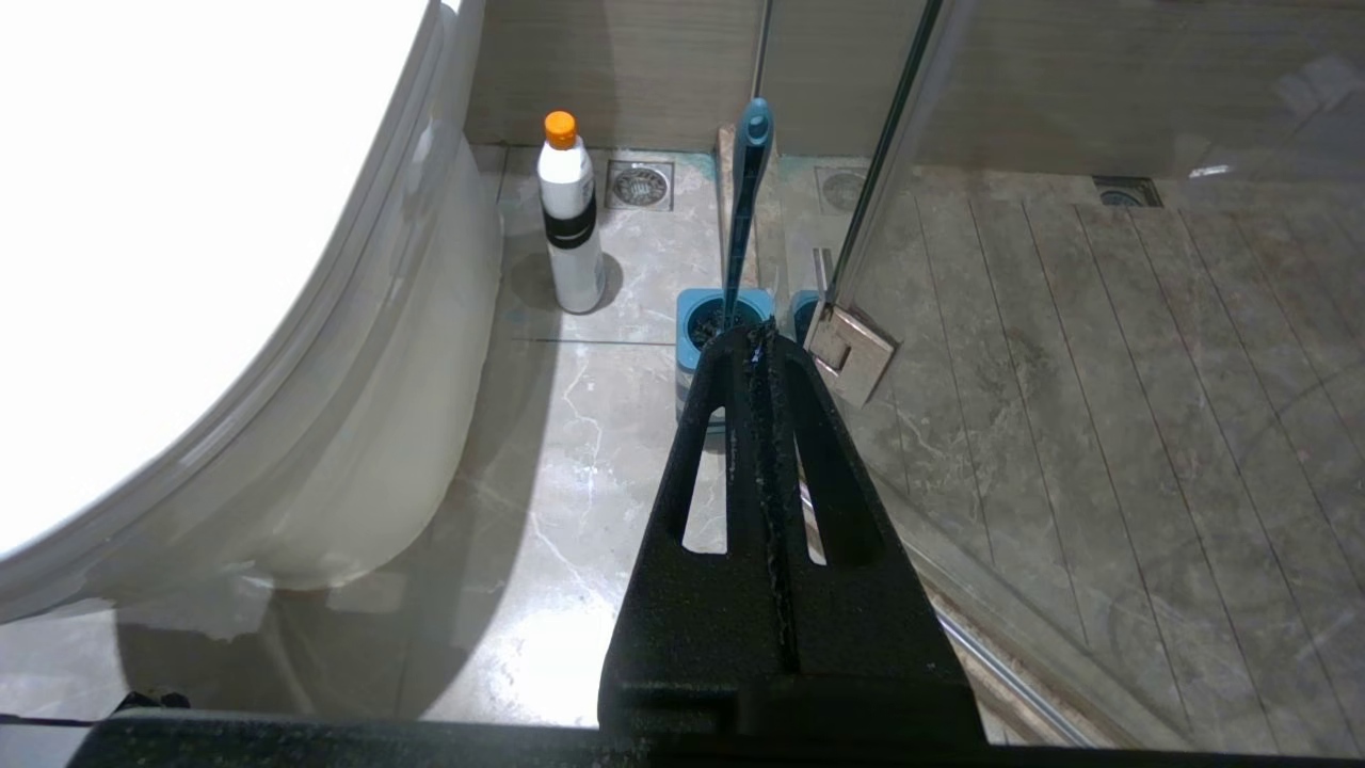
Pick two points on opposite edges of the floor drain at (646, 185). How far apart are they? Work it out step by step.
True span ≈ 8.5 cm
Edge pixels: (609, 185), (669, 186)
Span in the image = √((669 − 609)² + (186 − 185)²) = 60 px
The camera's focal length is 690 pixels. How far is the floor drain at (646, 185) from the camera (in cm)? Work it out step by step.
Depth = focal length × true span / span in the image = 690 × 8.5 / 60 = 97.8 cm
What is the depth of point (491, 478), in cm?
73.7
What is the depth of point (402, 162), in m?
0.458
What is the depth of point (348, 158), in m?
0.440
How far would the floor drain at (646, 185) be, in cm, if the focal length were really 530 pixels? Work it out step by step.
Depth = focal length × true span / span in the image = 530 × 8.5 / 60 = 75.1 cm
